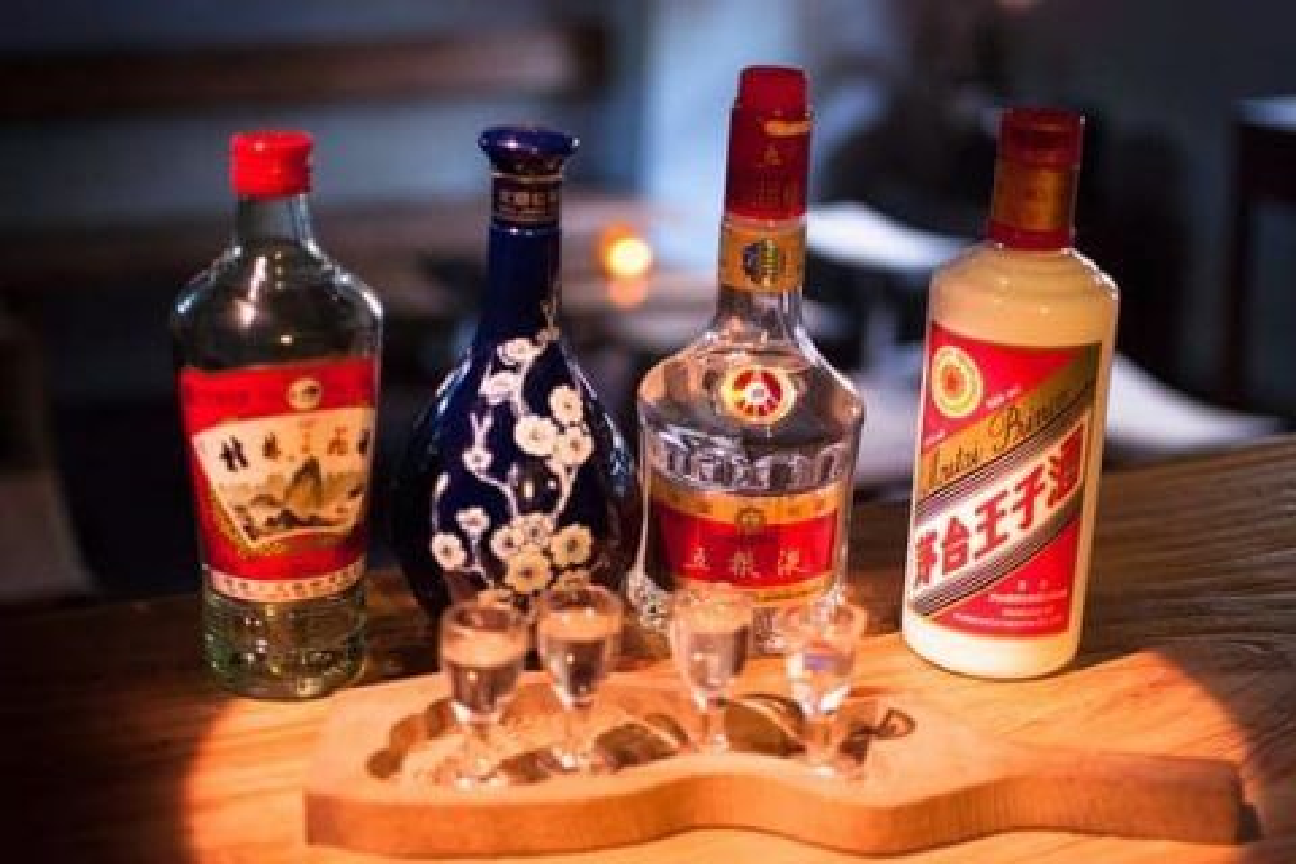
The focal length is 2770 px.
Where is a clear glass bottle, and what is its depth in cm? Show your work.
Location: (751, 398)
Opposite edges: (757, 646), (773, 68)
Span in pixels = sqrt((773 - 757)^2 + (646 - 68)^2) = 578 px
Real span ≈ 22.9 cm
Distance from the camera = focal length * real span / span in pixels = 2770 * 22.9 / 578 = 109.7 cm
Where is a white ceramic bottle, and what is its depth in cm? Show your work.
Location: (1011, 422)
Opposite edges: (984, 676), (1043, 109)
Span in pixels = sqrt((1043 - 984)^2 + (676 - 109)^2) = 570 px
Real span ≈ 21.9 cm
Distance from the camera = focal length * real span / span in pixels = 2770 * 21.9 / 570 = 106.4 cm
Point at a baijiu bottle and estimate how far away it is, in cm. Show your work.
Location: (279, 436)
Opposite edges: (268, 133), (284, 695)
Span in pixels = sqrt((284 - 268)^2 + (695 - 133)^2) = 562 px
Real span ≈ 20.8 cm
Distance from the camera = focal length * real span / span in pixels = 2770 * 20.8 / 562 = 102.5 cm
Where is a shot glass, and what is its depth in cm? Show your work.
Location: (479, 681)
Opposite edges: (471, 787), (487, 603)
Span in pixels = sqrt((487 - 471)^2 + (787 - 603)^2) = 185 px
Real span ≈ 6.5 cm
Distance from the camera = focal length * real span / span in pixels = 2770 * 6.5 / 185 = 97.3 cm
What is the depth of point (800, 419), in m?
1.11
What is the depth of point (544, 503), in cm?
105.6
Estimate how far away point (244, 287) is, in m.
1.03
